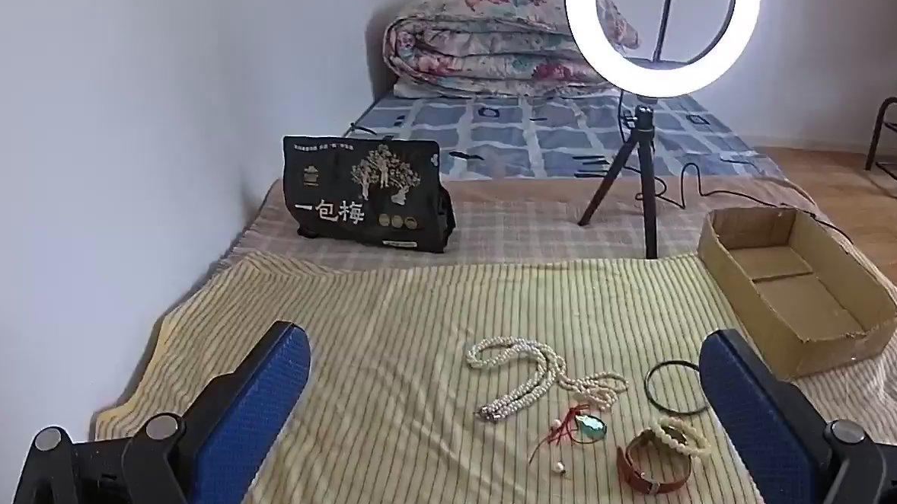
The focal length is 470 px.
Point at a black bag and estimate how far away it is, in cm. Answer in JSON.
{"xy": [343, 186], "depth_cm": 60.4}
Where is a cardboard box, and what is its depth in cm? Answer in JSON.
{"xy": [809, 304], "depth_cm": 47.8}
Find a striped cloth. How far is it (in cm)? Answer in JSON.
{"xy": [385, 499], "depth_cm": 29.9}
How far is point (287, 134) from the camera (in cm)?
80.1
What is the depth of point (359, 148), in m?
0.586
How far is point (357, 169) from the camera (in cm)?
59.5
